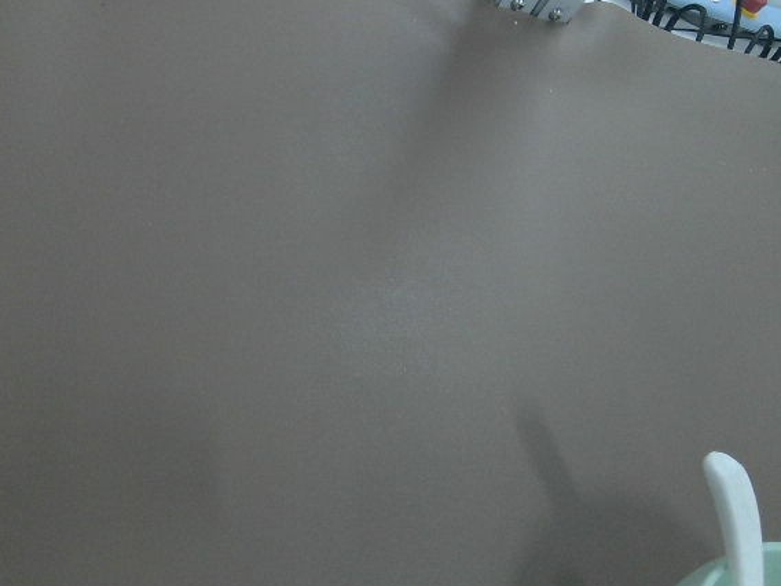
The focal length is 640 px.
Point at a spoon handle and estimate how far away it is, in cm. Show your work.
Position in the image: (730, 486)
Opposite edges: (723, 536), (760, 529)
Span in the image = √((760 − 723)² + (536 − 529)²) = 38 px
True span ≈ 1.4 cm
Distance from the camera = focal length × true span / span in the image = 640 × 1.4 / 38 = 23.6 cm
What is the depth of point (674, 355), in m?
0.36
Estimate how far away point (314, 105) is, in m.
0.36
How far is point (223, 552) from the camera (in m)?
0.24
